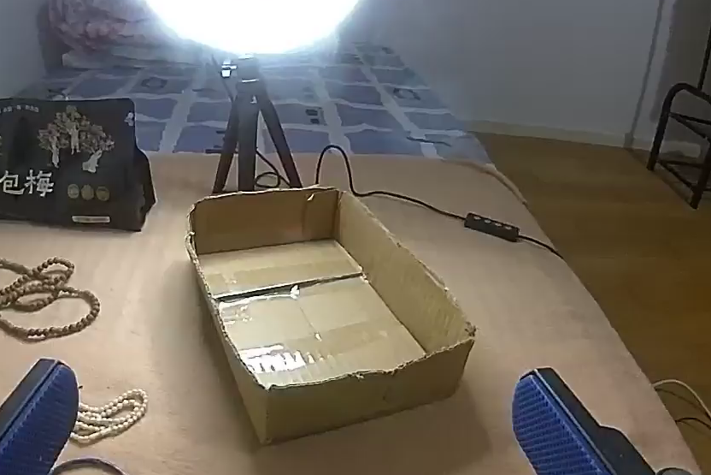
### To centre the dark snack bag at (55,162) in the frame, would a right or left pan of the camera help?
left

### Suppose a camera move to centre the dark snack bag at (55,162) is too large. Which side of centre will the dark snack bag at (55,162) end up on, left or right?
right

